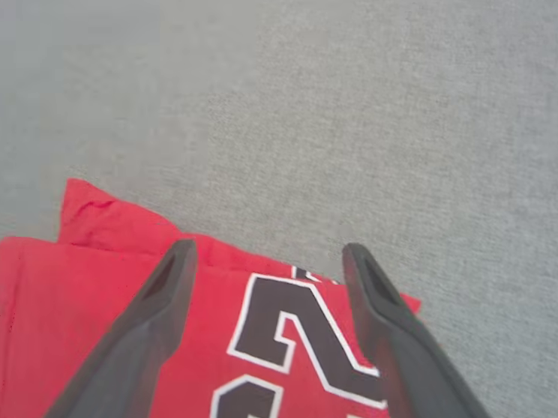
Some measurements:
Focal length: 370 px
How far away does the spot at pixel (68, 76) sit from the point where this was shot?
321 mm.
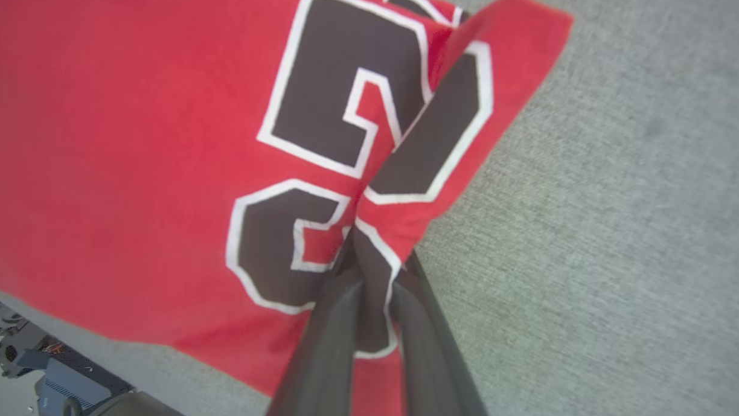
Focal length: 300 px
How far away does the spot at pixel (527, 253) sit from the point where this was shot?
98 mm.
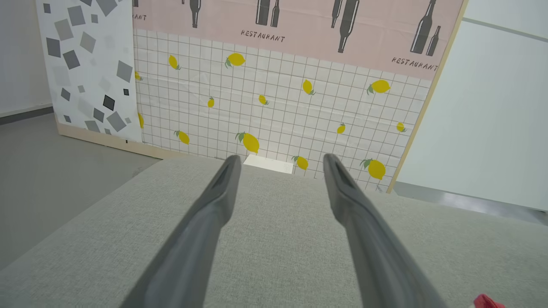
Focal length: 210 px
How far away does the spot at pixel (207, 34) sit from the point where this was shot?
843 mm.
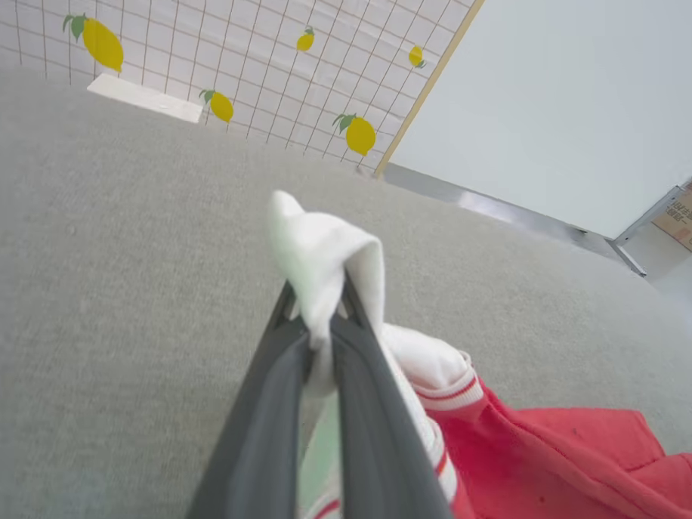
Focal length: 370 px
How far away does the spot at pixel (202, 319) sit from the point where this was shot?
200 mm.
